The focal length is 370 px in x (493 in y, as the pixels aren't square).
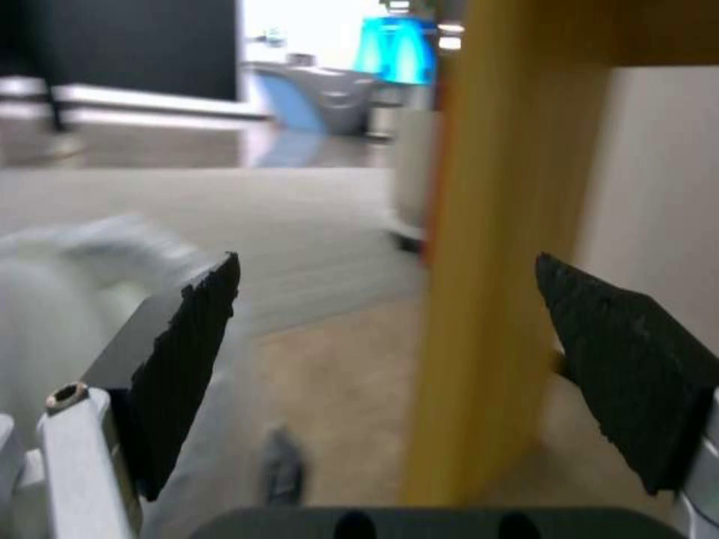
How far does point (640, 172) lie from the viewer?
831mm

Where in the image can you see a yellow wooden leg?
[493, 263]

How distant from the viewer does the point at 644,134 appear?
32.18 inches

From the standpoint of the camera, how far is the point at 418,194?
5.126 feet

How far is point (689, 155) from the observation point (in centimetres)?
75.8

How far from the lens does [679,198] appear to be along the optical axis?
78.0 cm

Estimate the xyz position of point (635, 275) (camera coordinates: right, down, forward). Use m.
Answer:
(0.650, 0.018, 0.858)

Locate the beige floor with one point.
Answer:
(336, 389)

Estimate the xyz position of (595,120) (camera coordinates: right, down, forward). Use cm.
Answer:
(35.8, -16.4, 55.3)

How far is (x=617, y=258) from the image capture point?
88.7 centimetres

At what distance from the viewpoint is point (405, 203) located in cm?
162.7

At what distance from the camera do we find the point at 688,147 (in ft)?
2.489
